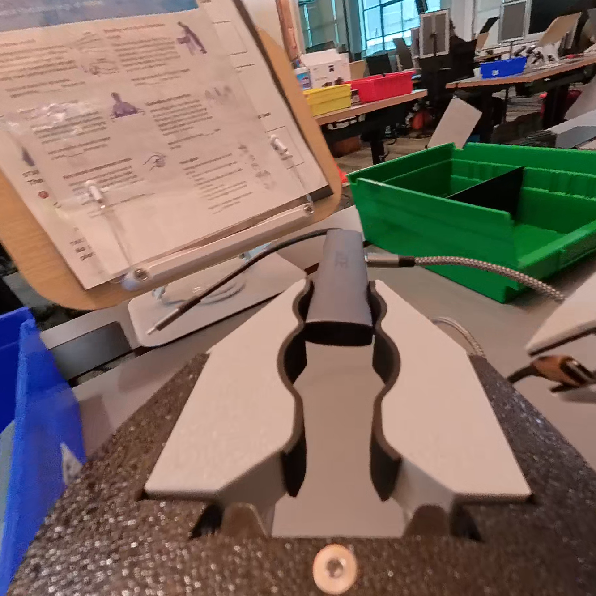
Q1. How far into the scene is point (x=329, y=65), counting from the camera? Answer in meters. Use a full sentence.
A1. The depth of point (x=329, y=65) is 2.291 meters.

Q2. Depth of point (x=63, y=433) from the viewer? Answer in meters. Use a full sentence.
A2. In this image, the depth of point (x=63, y=433) is roughly 0.281 meters.

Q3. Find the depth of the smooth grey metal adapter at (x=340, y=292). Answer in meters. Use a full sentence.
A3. The camera sees the smooth grey metal adapter at (x=340, y=292) at a depth of 0.127 meters.

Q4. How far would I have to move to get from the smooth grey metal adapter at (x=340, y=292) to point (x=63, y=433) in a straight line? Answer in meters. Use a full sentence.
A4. Measured in 3D, the distance from the smooth grey metal adapter at (x=340, y=292) to point (x=63, y=433) is 0.261 meters.

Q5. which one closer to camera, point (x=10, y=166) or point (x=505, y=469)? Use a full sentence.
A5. Of point (x=10, y=166) and point (x=505, y=469), the lower depth value goes to point (x=505, y=469).

